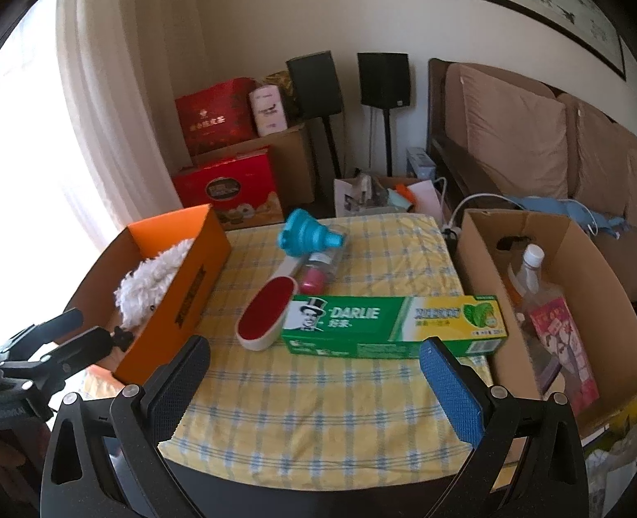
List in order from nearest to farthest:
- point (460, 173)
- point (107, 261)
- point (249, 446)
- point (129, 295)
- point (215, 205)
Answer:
point (249, 446) < point (129, 295) < point (107, 261) < point (460, 173) < point (215, 205)

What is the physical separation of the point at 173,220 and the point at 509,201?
73.5 centimetres

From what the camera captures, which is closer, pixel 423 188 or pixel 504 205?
pixel 504 205

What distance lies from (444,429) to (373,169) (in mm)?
1096

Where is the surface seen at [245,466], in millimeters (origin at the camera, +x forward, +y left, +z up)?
(175, 70, -199)

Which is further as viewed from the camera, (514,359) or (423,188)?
(423,188)

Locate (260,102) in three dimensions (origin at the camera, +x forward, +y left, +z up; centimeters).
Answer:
(66.5, 18.0, 48.9)

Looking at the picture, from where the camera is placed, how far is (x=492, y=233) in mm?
341

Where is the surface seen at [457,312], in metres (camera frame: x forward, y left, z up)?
(0.225, -0.142, -0.054)

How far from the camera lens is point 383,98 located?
2.465 feet

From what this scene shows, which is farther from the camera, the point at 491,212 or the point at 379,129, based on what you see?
the point at 379,129

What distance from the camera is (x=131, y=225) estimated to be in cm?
41.1

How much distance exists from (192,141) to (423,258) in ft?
2.44

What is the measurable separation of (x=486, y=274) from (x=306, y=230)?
0.24 metres

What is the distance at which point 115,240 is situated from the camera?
38.6 cm

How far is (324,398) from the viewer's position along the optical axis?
226 mm

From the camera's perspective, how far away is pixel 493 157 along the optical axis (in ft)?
2.19

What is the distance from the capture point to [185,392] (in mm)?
74

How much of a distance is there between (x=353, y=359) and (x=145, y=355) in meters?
0.23

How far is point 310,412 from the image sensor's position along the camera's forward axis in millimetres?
216

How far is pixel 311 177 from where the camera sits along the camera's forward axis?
83.7 cm

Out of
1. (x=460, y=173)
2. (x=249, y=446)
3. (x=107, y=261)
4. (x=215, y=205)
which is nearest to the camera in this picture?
(x=249, y=446)

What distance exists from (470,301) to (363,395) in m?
0.15
